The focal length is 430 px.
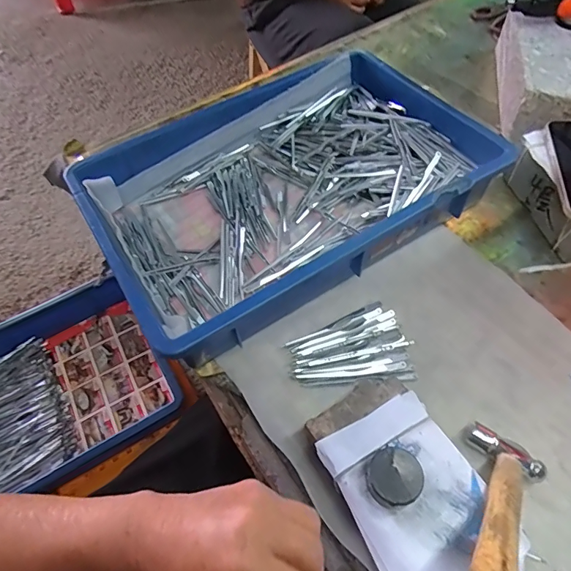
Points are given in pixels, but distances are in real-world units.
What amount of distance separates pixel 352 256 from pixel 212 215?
19.4 cm

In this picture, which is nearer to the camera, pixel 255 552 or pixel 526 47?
pixel 255 552

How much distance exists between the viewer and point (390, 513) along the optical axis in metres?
0.308

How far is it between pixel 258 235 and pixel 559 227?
0.321 metres

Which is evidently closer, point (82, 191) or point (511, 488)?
point (511, 488)

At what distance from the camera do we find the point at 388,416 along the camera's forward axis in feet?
1.140

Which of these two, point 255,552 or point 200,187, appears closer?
point 255,552

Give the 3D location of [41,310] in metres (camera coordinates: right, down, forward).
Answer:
(-0.389, 0.040, 0.686)

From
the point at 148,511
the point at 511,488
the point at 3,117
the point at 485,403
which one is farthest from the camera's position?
the point at 3,117

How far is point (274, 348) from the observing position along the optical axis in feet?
1.397

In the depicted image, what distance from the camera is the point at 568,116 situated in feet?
1.652

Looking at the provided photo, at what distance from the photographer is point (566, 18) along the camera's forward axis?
1.818ft

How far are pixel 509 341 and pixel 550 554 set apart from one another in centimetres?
17.8

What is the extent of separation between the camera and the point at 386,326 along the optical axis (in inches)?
16.75

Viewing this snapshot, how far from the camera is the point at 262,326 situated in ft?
1.422

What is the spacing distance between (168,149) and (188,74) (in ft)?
3.650

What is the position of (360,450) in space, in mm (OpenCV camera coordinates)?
(58, 127, 333)

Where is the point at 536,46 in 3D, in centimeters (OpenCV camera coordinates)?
(31.8, -30.2, 54.5)

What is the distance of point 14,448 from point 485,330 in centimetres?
64.3

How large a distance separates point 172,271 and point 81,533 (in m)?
0.257

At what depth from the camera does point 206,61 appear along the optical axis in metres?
1.491

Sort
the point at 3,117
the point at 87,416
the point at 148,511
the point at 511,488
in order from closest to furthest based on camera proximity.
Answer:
the point at 148,511, the point at 511,488, the point at 87,416, the point at 3,117

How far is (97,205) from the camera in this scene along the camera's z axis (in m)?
0.456
